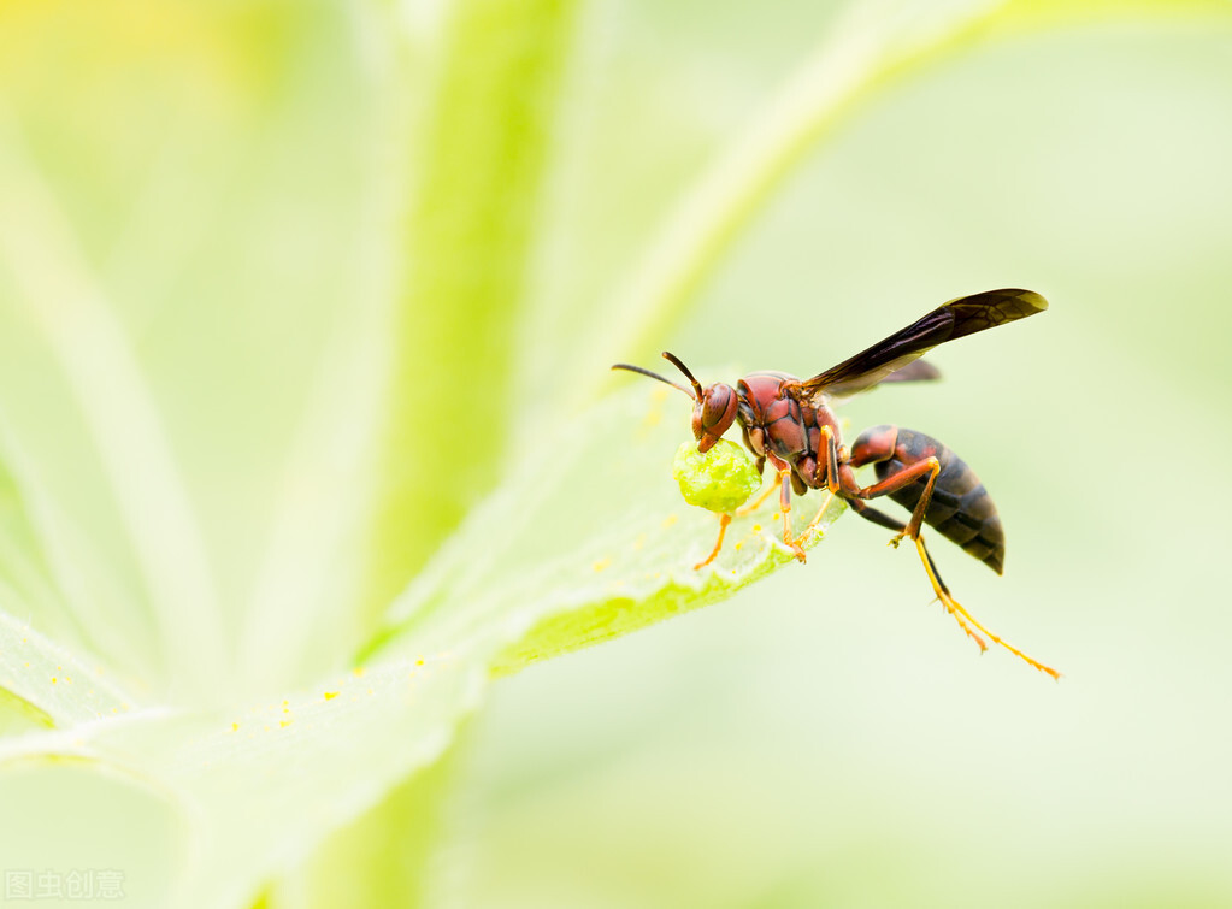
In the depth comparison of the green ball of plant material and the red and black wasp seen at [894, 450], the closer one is the green ball of plant material.
